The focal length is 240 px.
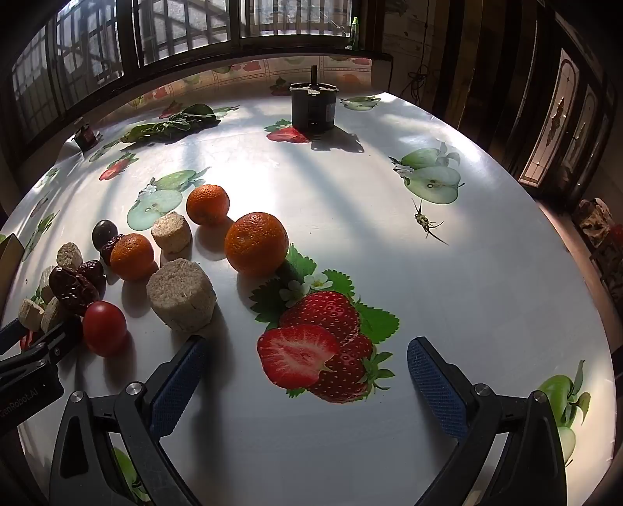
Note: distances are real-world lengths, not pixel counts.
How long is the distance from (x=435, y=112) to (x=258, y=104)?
1104 millimetres

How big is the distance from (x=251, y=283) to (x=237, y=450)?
9.0 cm

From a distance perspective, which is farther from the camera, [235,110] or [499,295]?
[235,110]

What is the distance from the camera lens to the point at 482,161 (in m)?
0.172

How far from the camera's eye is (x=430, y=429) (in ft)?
0.277

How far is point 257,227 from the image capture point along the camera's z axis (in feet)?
0.392

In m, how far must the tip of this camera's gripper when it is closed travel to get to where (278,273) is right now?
0.039

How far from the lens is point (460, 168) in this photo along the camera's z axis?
18.6 centimetres

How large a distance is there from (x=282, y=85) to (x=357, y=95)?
16.9 cm

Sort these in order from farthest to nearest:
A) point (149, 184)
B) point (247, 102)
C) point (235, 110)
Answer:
point (247, 102) > point (235, 110) > point (149, 184)

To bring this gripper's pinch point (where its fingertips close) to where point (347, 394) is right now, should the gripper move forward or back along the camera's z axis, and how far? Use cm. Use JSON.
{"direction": "back", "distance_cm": 3.1}

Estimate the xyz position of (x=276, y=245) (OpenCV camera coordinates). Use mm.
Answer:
(-16, -12, 121)

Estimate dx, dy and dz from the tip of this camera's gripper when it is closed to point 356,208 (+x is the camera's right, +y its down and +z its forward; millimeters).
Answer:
(36, -82, 46)

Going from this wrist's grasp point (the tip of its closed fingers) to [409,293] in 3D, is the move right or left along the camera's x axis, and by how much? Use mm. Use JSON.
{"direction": "right", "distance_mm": 59}

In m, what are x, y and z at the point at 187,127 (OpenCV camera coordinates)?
(-0.178, -0.210, 0.278)

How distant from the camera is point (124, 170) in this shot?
0.771ft

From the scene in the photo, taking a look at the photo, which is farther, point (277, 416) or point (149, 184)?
point (149, 184)

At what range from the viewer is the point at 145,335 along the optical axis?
112 mm

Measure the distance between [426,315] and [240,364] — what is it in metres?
0.103

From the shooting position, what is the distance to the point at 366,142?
9.97 inches

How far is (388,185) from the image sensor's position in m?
0.197

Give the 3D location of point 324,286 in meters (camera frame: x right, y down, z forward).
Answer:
(0.010, 0.010, 0.134)

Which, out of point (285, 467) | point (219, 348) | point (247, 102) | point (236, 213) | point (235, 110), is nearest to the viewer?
point (285, 467)

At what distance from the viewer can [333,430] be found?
89mm

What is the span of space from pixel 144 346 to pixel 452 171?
0.287 metres

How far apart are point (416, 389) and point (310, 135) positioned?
281 millimetres
